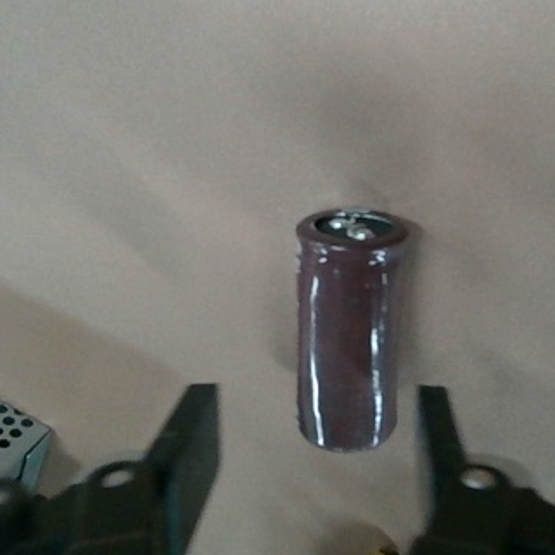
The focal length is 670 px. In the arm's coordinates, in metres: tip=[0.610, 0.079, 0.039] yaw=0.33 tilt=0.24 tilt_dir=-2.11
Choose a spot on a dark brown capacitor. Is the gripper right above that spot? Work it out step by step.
Dark brown capacitor: pixel (350, 329)
Going straight down, the gripper lands at: (326, 415)
Offset right in the picture ~ 0.007 m
Offset up in the picture ~ 0.025 m
Picture right, in the arm's axes = (cos(yaw), sin(yaw)) = (cos(0.33), sin(0.33)) = (0.946, 0.324)
Picture up, in the arm's axes = (-sin(yaw), cos(yaw)) = (-0.324, 0.946)
Move = offset right * picture right + offset up * picture up = 0.007 * (0.946, 0.324) + 0.025 * (-0.324, 0.946) = (-0.001, 0.026) m
New position = tip + move = (0.610, 0.079) + (-0.001, 0.026) = (0.609, 0.105) m
Distance to move = sqrt((-0.001)**2 + 0.026**2) = 0.026 m
Lined up (within 0.02 m)? 0.026 >= 0.02, so no
